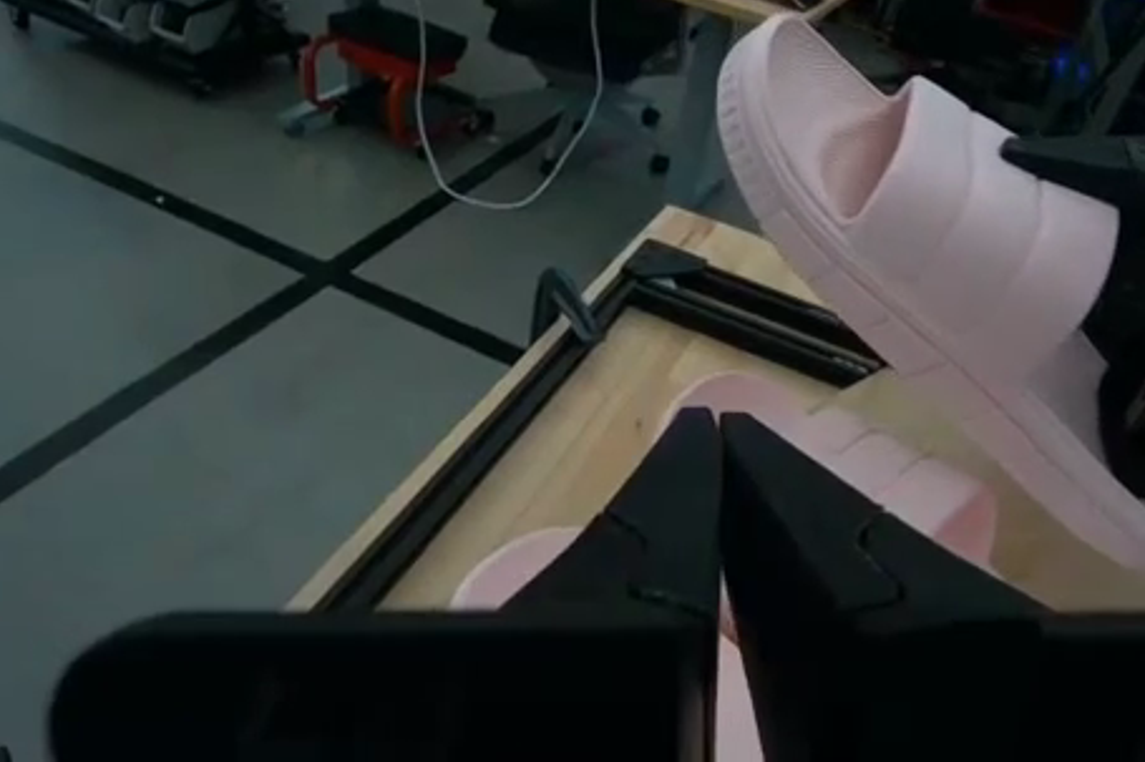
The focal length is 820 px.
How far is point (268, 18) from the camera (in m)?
2.847
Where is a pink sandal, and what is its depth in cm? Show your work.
Location: (952, 250)
Edge pixels: (901, 374), (1068, 189)
Size in pixels = √((1068 − 901)² + (374 − 189)²) = 249 px
True size ≈ 7.4 cm
Depth = focal length × true size / size in pixels = 820 × 7.4 / 249 = 24.4 cm
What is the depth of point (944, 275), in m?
0.238
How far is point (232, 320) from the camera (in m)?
1.895
